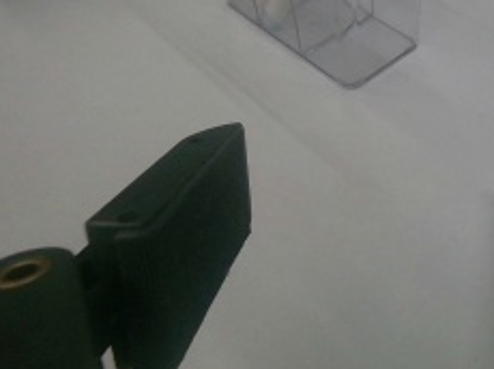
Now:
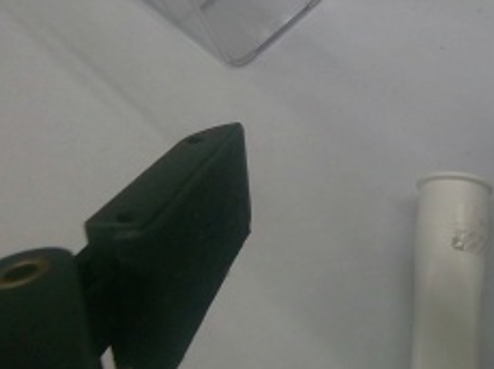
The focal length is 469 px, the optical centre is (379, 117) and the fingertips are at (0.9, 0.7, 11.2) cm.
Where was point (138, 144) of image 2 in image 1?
[271, 140]
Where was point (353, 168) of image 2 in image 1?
[448, 168]
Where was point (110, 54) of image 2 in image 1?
[247, 74]
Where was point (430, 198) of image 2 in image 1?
out of view
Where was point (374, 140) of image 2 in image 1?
[464, 149]
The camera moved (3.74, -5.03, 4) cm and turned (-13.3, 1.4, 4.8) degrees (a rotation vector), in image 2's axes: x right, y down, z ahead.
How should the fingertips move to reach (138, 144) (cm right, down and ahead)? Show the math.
In image 1: (271, 140)
Lens distortion: small
With the camera's turn undone = (271, 140) rotated by (13.3, -1.4, -4.8) degrees = (255, 40)
Shift in x = 255 - 138 = 117 px
Pixels from centre = 255 - 379 = -124 px
Depth = (focal length * move right - pixels from centre * move ahead) / shift = (469 * 3.74 - (-124) * 4) / 117 = (1754.06 - (-496)) / 117 = 2250.06 / 117 = 19.2 cm
Right of the camera = (x - centre x) * depth / focal length = (138 - 379) * 19.2 / 469 = -9.9 cm
Down from the camera = (y - centre y) * depth / focal length = (144 - 117) * 19.2 / 469 = 1.1 cm
Offset = (right, down, depth) - fingertips = (-9.9, 1.1, 19.2) - (0.9, 0.7, 11.2) = (-10.8, 0.4, 8.0) cm
Is that point where the fingertips would close? no
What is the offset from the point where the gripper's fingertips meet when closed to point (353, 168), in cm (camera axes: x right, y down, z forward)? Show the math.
In image 1: (448, 168)
Lens distortion: small
With the camera's turn undone = (448, 168) rotated by (13.3, -1.4, -4.8) degrees = (436, 53)
Shift in y = 53 - 168 = -115 px
Pixels from centre = 53 - 117 = -64 px
Depth = (focal length * move down - pixels from centre * move ahead) / shift = (469 * (-5.03) - (-64) * 4) / (-115) = (-2359.07 - (-256)) / (-115) = -2103.07 / (-115) = 18.3 cm
Right of the camera = (x - centre x) * depth / focal length = (353 - 379) * 18.3 / 469 = -1.0 cm
Down from the camera = (y - centre y) * depth / focal length = (168 - 117) * 18.3 / 469 = 2.0 cm
Offset = (right, down, depth) - fingertips = (-1.0, 2.0, 18.3) - (0.9, 0.7, 11.2) = (-1.9, 1.3, 7.1) cm
Is that point where the fingertips would close? no
